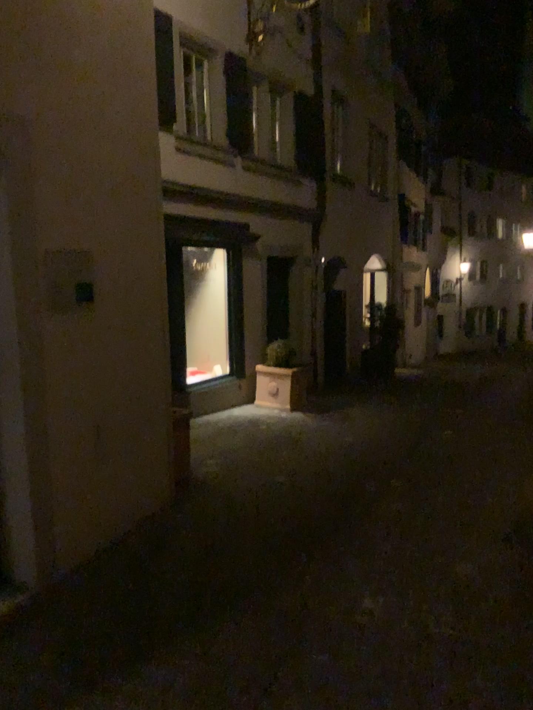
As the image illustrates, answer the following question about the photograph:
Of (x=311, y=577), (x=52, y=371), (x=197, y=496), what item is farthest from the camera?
(x=197, y=496)

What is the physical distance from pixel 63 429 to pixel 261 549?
143 cm

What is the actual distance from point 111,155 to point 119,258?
1.96 ft

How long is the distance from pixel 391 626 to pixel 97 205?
106 inches

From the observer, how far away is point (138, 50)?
376 cm

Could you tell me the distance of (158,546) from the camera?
3.64m

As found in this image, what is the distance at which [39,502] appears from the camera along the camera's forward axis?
2.92 meters

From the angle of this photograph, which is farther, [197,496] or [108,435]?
[197,496]

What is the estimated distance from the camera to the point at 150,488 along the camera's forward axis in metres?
4.04

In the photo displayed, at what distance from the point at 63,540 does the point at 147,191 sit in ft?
7.21

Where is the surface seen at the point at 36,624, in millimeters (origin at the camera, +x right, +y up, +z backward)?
(-1074, -1298, -2783)

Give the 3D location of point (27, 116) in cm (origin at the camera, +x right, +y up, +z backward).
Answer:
(-112, 109, -281)

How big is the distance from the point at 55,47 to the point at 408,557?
3.41 meters

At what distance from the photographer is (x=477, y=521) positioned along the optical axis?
13.5 ft

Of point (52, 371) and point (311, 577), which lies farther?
point (311, 577)

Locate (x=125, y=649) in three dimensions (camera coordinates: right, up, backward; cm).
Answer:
(-62, -133, -261)

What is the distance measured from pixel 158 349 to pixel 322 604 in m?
1.93

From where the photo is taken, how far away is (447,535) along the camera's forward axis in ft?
12.7

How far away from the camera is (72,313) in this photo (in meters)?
3.15

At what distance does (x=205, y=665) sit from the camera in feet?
8.26

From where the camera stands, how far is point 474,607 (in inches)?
117

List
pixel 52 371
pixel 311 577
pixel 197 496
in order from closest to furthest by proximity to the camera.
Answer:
pixel 52 371
pixel 311 577
pixel 197 496
